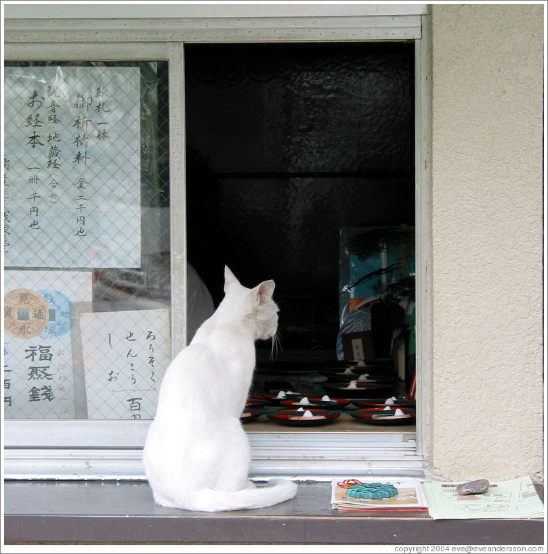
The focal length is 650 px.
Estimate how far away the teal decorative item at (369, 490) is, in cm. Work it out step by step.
Opposite edges: (346, 492), (397, 490)
Physical size: about 22.6 cm
Size in the image = sqrt((397 - 346)^2 + (492 - 490)^2) = 51 px
Distance = focal length * physical size / size in the image = 650 * 22.6 / 51 = 288.0 cm
